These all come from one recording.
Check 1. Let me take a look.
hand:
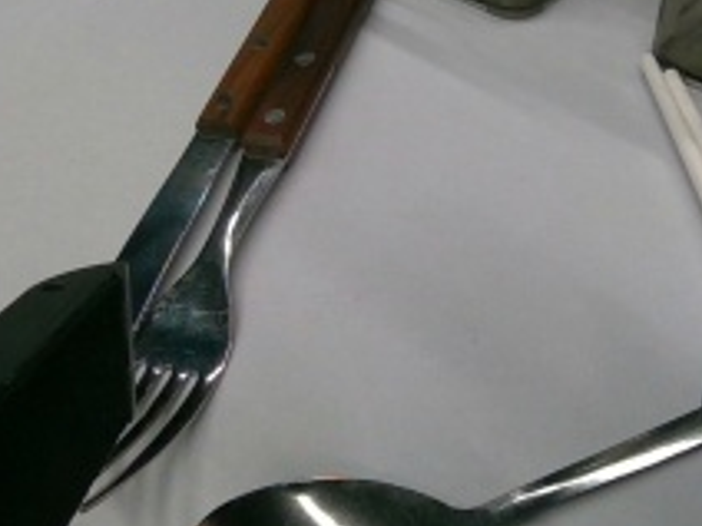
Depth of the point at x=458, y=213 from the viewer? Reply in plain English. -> The camera is 180 millimeters from the point at x=458, y=213.
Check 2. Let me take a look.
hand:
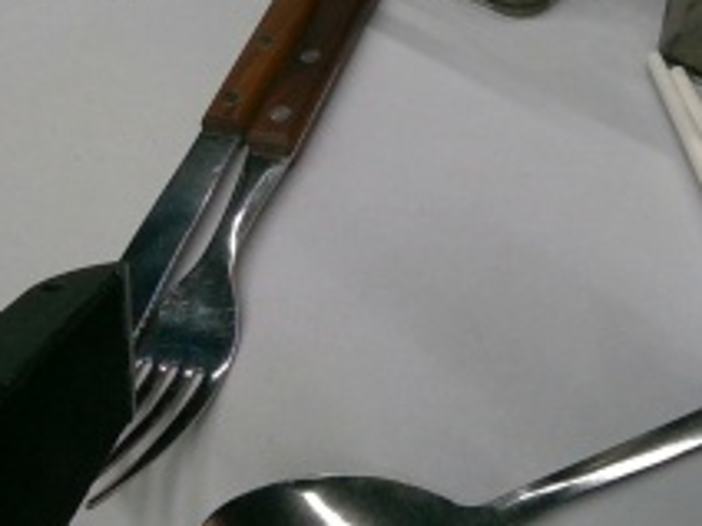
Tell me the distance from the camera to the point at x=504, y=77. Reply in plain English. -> 210 millimeters or so.
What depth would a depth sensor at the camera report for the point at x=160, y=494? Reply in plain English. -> Roughly 143 millimeters from the viewpoint.
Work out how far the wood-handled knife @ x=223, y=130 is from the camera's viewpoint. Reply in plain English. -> About 199 millimeters from the camera.
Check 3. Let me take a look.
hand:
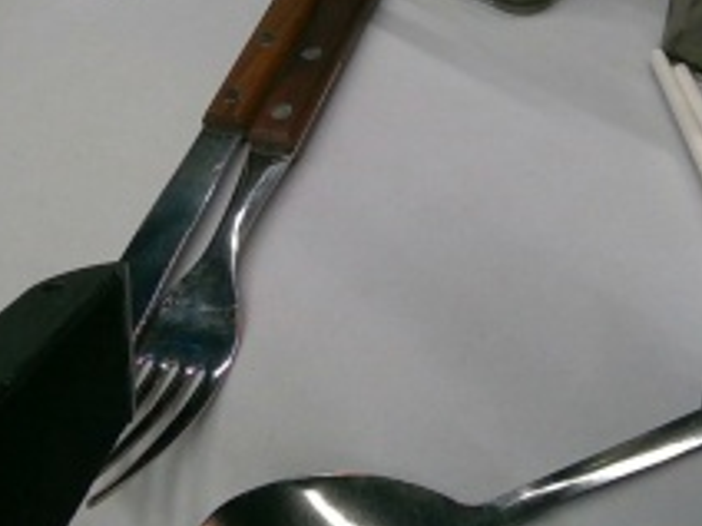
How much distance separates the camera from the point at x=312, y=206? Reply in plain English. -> The depth is 186 millimeters.
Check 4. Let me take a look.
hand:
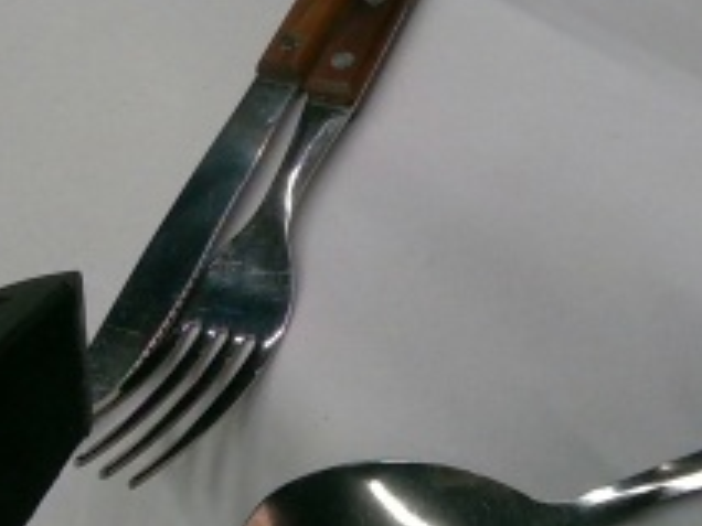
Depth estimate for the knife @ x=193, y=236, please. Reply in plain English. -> I'd estimate 160 millimeters.
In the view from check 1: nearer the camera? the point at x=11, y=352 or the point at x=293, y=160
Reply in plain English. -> It's the point at x=11, y=352.
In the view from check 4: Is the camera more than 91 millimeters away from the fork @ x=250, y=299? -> yes
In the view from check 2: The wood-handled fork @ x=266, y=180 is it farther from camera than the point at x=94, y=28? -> no
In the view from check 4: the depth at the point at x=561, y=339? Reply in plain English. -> It's roughly 137 millimeters from the lens.
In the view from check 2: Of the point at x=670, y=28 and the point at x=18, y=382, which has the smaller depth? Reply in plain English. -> It looks like the point at x=18, y=382 is nearer.
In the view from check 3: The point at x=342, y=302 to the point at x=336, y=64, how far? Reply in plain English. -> approx 81 millimeters
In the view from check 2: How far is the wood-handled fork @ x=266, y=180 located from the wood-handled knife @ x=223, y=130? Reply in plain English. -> Looks like 22 millimeters.
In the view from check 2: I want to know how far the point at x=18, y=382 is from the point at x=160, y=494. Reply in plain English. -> About 84 millimeters apart.
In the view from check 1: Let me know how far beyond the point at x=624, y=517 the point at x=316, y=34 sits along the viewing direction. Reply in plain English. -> I'd say 92 millimeters.
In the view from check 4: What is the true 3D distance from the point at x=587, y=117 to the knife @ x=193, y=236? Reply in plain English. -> Around 96 millimeters, point to point.
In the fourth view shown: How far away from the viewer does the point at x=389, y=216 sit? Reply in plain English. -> Around 161 millimeters.
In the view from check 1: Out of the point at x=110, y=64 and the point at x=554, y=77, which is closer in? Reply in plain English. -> The closer one is the point at x=554, y=77.
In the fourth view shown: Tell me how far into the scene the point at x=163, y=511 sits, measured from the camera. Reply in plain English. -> Roughly 129 millimeters.
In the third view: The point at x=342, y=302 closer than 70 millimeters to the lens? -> no
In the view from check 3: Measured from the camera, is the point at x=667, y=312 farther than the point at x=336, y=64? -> no
